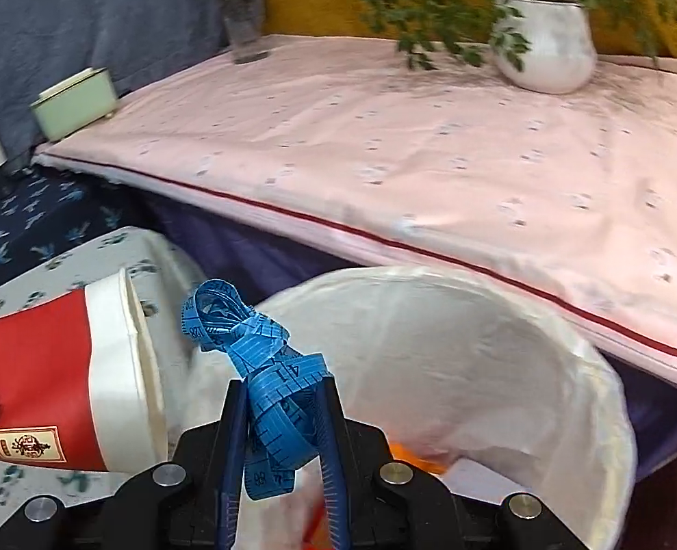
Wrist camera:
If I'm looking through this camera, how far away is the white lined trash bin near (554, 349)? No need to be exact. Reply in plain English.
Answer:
From the viewpoint of this photo, the white lined trash bin near (554, 349) is 0.23 m away.
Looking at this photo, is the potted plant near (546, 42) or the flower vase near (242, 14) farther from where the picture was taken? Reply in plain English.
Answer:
Seen from the camera, of the potted plant near (546, 42) and the flower vase near (242, 14) the further one is the flower vase.
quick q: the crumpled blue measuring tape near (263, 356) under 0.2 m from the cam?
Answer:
yes
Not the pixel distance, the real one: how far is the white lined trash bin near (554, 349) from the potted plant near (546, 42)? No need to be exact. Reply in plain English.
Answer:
The real-world distance between the white lined trash bin near (554, 349) and the potted plant near (546, 42) is approximately 0.43 m.
